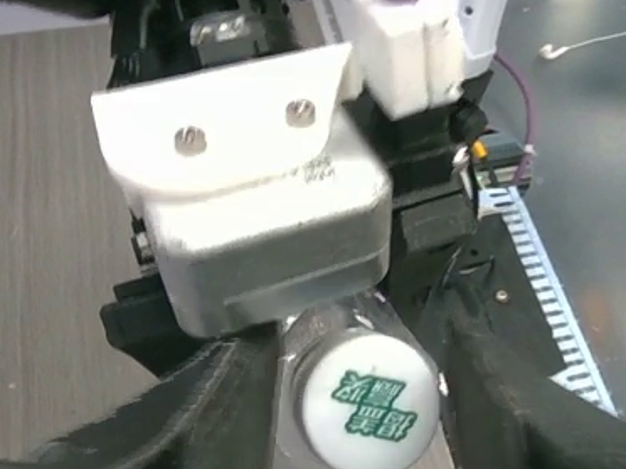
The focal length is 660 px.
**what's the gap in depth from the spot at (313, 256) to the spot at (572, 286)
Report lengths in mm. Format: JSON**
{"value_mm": 400}

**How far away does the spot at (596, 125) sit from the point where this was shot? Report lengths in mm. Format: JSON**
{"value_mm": 610}

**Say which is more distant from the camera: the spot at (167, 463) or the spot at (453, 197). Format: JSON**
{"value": "spot at (453, 197)"}

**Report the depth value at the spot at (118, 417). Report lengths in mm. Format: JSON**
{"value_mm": 90}

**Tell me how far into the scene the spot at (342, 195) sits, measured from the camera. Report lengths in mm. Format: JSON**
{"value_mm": 112}

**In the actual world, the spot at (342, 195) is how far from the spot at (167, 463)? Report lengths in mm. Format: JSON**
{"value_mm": 55}

